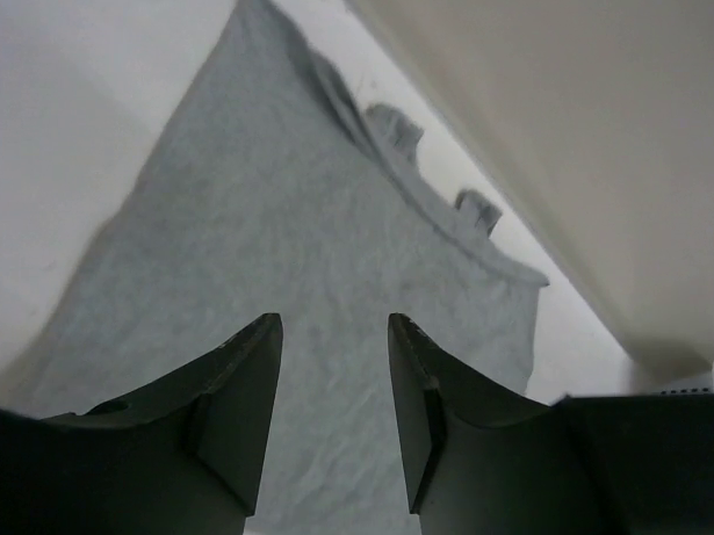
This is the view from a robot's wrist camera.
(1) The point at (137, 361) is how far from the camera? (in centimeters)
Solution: approx. 24.5 cm
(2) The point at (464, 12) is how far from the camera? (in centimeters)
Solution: approx. 41.8 cm
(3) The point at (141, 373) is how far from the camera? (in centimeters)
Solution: approx. 24.5 cm
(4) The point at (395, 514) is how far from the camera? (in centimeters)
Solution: approx. 34.3 cm
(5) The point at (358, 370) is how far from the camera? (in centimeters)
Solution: approx. 34.8 cm
